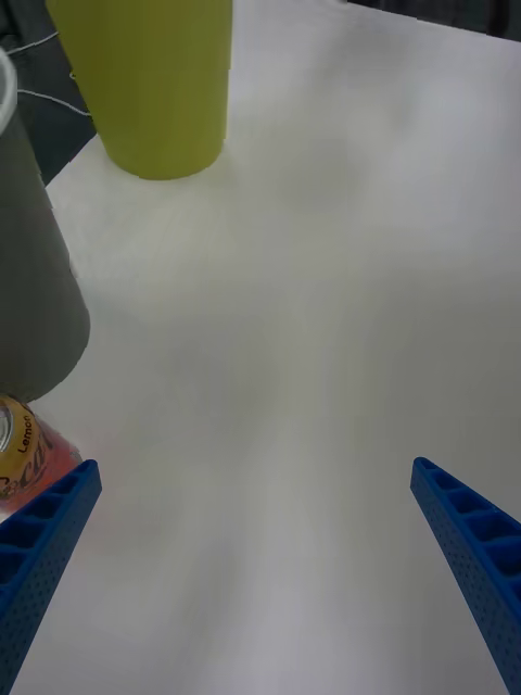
How much further away from here is the surface at (208, 84) than the surface at (156, 393)? Use a full sentence.
From the viewpoint, the surface at (208, 84) is farther than the surface at (156, 393) by approximately 73 millimeters.
Has the surface at (227, 652) got more than 600 millimeters of space between it and the camera? Reply YES or NO.
NO.
At what distance from the camera does the surface at (433, 344) appear? Use a full sentence.
The range from the camera to the surface at (433, 344) is 437 millimeters.
quick q: the surface at (183, 66) under 300 millimeters from the cam? Reply YES or NO.
NO.
What's the distance from my viewpoint to the surface at (55, 618)? Use a full sentence.
Looking through the camera, the surface at (55, 618) is about 306 millimeters away.
Depth estimate for the surface at (398, 20), please. Use a full sentence.
The camera depth at the surface at (398, 20) is 777 millimeters.
